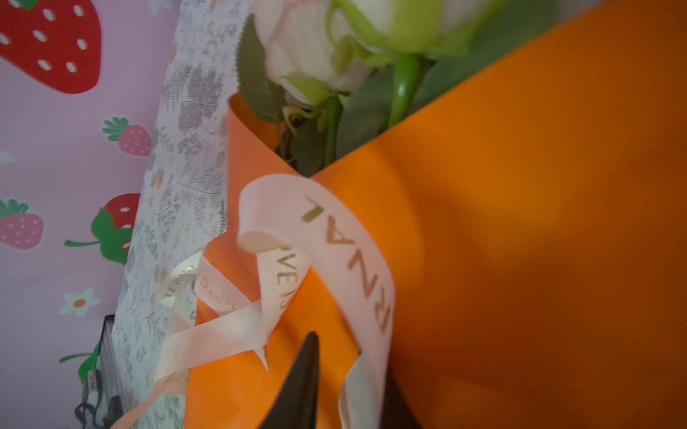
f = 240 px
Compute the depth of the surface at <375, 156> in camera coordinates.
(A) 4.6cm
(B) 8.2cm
(B) 8.2cm
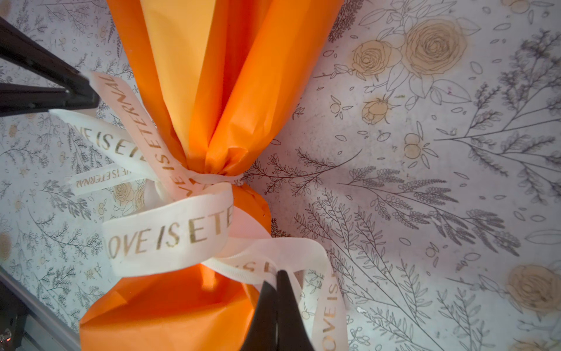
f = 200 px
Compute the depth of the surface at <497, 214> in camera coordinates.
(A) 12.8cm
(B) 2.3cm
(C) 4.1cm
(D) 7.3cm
(A) 12.8cm
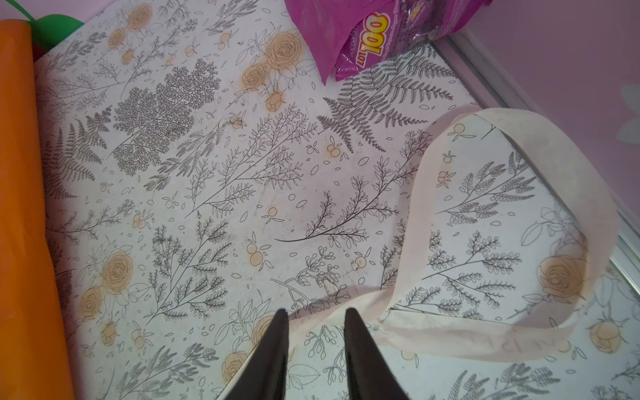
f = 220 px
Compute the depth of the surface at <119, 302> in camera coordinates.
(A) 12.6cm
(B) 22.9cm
(B) 22.9cm
